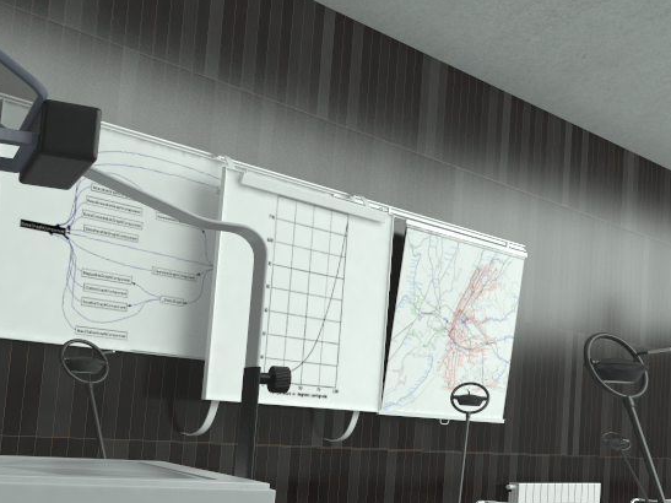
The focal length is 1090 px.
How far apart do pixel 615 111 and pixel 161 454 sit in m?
4.36

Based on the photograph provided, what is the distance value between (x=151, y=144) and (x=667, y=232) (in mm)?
5166

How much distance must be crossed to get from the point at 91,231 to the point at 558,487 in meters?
3.93

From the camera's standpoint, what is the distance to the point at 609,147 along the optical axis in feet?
26.8

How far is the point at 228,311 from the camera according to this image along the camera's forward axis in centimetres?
505

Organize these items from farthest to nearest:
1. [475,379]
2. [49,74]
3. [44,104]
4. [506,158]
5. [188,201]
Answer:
[506,158] > [475,379] > [188,201] > [49,74] > [44,104]

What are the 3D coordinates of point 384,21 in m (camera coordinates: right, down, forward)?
(0.28, -1.30, 6.27)

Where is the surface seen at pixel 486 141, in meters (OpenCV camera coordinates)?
(0.97, -0.71, 7.03)

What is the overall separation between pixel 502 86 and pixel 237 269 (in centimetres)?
283

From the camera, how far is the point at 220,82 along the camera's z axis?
545 centimetres

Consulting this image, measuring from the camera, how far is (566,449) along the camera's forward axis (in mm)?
7475

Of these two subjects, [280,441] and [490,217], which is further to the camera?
[490,217]

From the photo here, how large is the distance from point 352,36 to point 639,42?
76.8 inches

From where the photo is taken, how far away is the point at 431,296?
628 centimetres

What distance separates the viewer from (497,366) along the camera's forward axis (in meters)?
6.76

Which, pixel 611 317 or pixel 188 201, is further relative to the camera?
pixel 611 317

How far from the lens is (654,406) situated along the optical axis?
27.7ft

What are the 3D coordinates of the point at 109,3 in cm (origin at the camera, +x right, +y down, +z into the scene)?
(-100, -110, 503)

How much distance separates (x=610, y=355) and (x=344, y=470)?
9.70ft

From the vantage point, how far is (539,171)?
24.4ft

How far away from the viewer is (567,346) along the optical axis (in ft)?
24.8

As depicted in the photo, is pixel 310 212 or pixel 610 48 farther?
pixel 610 48

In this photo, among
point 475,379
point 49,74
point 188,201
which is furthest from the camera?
point 475,379
